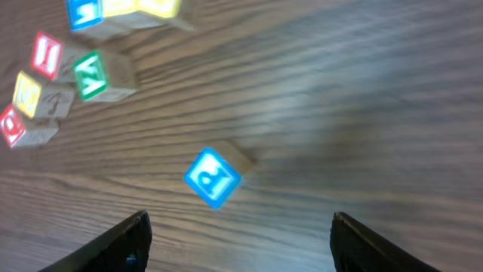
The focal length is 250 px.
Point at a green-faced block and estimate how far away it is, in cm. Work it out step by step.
Pixel: (103, 68)
Endpoints: (97, 50), (110, 101)
Size in the image = √((110 − 97)² + (101 − 50)²) = 53 px
Actual size ≈ 4.0 cm
Depth = focal length × actual size ÷ size in the image = 250 × 4.0 ÷ 53 = 18.9 cm
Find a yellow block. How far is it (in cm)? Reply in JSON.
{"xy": [27, 86], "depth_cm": 20.3}
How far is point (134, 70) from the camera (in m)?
0.20
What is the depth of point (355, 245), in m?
0.07
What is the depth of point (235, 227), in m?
0.18
